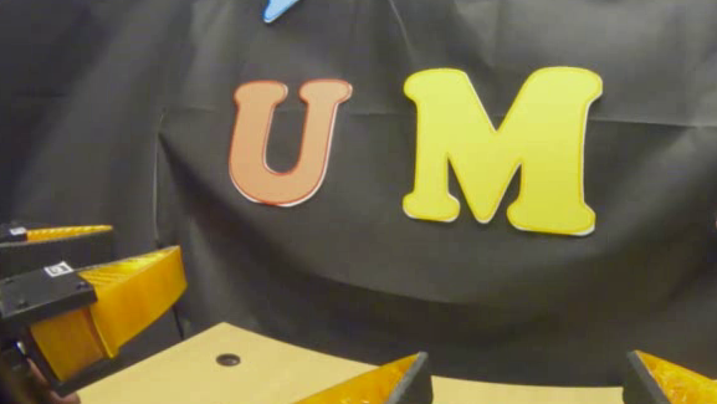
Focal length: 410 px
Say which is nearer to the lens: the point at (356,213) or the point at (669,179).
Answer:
the point at (669,179)
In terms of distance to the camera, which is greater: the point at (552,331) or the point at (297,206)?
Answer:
the point at (297,206)
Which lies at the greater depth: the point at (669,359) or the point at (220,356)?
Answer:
the point at (220,356)
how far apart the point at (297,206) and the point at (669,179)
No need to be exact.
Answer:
712mm
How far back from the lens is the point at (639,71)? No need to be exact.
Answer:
494mm
